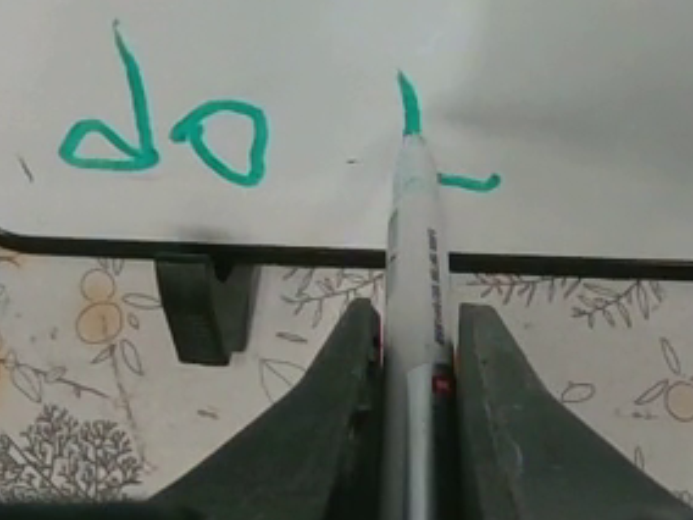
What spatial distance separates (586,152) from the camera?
22.2 cm

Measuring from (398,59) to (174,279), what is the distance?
75 millimetres

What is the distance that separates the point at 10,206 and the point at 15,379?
4.8 centimetres

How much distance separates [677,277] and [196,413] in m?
0.12

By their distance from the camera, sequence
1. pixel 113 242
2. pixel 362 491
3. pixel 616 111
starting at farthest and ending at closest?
pixel 113 242 → pixel 616 111 → pixel 362 491

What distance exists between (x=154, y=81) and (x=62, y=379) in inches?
3.61

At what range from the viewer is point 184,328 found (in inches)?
10.02

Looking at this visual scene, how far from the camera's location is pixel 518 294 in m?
0.27

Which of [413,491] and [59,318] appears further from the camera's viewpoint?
[59,318]

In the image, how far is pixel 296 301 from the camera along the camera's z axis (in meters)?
0.28

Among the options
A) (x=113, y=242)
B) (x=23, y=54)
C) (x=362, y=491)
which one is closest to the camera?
(x=362, y=491)

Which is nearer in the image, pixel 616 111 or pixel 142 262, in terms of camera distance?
pixel 616 111

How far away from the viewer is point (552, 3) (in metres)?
0.20

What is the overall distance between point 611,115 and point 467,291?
7.0 centimetres

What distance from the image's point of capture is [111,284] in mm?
288

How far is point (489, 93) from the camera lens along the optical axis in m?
0.22

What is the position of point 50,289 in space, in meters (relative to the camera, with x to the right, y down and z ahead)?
(-0.079, 0.007, 0.291)

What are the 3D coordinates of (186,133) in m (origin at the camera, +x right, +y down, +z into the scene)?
(-0.036, -0.029, 0.243)

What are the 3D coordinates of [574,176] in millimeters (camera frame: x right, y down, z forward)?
(50, -18, 226)

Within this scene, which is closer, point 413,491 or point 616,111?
point 413,491

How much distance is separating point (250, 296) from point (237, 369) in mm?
19

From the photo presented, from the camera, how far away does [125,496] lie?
274 millimetres

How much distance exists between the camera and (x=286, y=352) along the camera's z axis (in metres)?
0.27
